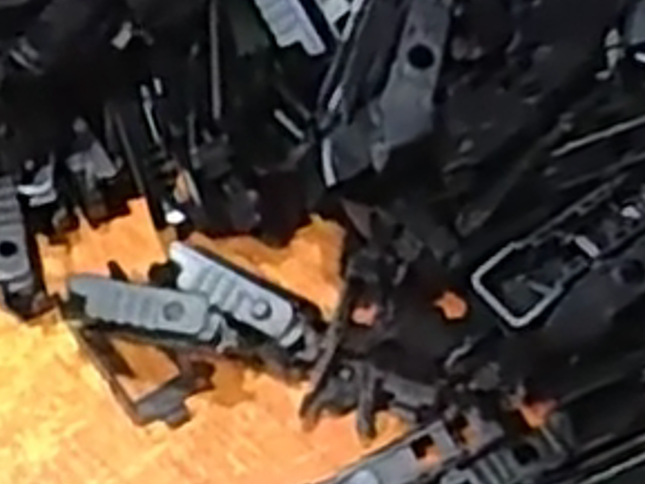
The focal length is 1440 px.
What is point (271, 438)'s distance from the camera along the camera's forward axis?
1.347ft

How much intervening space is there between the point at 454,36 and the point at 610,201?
63mm

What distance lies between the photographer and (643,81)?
0.396 metres

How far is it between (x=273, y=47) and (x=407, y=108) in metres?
0.049

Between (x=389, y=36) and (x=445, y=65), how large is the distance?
0.057ft

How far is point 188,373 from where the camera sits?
0.417 m

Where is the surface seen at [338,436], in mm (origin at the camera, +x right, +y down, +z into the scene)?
(4, 56, 411)

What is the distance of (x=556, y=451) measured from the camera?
1.308 feet

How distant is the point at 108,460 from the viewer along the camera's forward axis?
1.328 feet

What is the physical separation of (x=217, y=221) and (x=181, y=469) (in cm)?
7.6

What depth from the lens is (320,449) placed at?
0.409 metres

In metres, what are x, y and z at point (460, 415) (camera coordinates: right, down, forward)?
(0.039, 0.049, 0.407)

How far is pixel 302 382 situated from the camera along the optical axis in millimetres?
416

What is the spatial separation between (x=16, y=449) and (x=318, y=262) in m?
0.108

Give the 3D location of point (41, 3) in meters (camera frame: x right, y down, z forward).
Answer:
(-0.081, -0.068, 0.413)

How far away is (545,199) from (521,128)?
0.080 feet

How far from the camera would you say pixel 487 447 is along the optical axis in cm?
39.9

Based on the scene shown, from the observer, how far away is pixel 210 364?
0.419m
